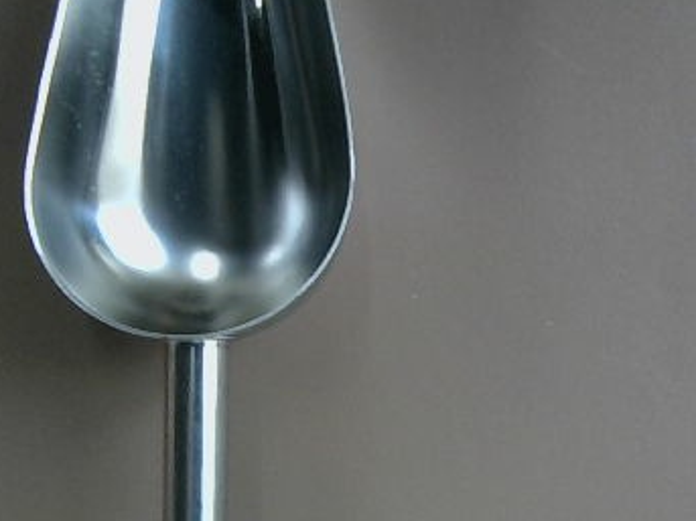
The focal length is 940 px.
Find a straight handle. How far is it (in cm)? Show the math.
Pixel: (193, 497)
Opposite edges: (165, 499), (224, 499)
Size in pixels = 224 − 165 = 59 px
True size ≈ 1.7 cm
Distance from the camera = focal length × true size / size in pixels = 940 × 1.7 / 59 = 27.1 cm
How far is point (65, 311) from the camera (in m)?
0.319
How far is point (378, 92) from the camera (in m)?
0.308
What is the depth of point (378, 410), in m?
0.322
